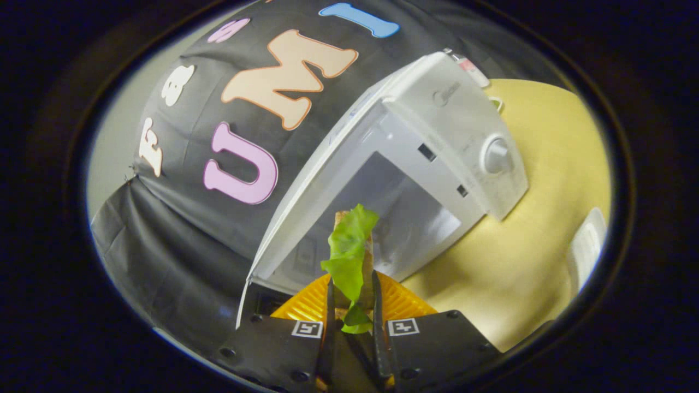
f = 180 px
Taking the spot at pixel (309, 201) as the reference, the spot at pixel (457, 213) is farther away by 1.7 inches.
Taking the spot at pixel (481, 130) as the reference, the spot at pixel (320, 204) is farther away by 2.5 inches.
Taking the spot at pixel (337, 279) as the reference, the spot at pixel (443, 185) is farther away by 3.1 inches.
The estimated depth of the spot at pixel (481, 228) from the camera is 8.6 inches.
